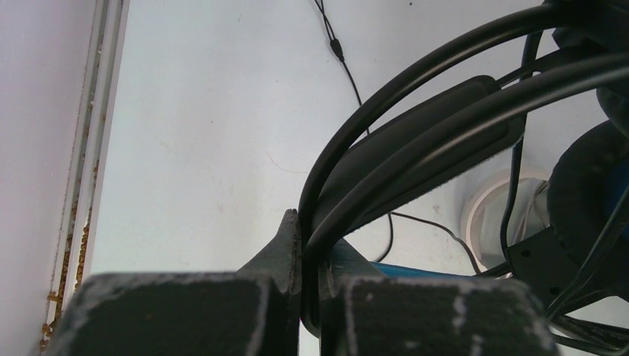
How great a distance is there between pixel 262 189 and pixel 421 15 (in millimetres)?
380

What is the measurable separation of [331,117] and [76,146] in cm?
39.6

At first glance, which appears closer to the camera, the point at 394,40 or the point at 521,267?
the point at 521,267

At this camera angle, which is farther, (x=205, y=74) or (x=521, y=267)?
(x=205, y=74)

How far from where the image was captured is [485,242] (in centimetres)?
50.0

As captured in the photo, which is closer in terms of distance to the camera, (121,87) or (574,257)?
(574,257)

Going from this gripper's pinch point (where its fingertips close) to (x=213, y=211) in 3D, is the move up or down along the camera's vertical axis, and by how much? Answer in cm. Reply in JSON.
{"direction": "down", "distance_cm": 3.1}

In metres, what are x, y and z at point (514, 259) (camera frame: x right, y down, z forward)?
(0.119, 0.049, 0.191)

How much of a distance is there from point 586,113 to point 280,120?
1.679 ft

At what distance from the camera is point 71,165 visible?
19.03 inches

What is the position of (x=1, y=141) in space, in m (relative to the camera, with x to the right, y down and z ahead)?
(-0.373, -0.044, 0.375)

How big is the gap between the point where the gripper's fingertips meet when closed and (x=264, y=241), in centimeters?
33.9

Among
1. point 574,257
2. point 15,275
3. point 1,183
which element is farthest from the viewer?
point 15,275

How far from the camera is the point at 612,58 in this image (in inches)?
2.77

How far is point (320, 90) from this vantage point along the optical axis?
19.44 inches

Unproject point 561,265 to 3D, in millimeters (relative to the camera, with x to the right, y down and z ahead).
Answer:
(136, 48, 176)

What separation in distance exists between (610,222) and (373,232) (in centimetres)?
34.6

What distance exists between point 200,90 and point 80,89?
19.4cm

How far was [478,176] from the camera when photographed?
1.666 feet

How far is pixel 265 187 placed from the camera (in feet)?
1.56

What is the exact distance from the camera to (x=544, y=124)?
20.63 inches

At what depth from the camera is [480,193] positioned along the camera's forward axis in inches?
19.22

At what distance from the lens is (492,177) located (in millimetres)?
501

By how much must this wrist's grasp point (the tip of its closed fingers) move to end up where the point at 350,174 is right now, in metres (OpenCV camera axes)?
(0.013, -0.019, -0.046)

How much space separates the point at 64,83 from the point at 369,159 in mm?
540

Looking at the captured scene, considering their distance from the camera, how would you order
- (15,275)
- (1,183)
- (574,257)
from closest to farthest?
(574,257), (1,183), (15,275)

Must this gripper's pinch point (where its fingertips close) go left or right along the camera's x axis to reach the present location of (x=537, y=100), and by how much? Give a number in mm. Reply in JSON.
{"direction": "right", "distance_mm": 53}
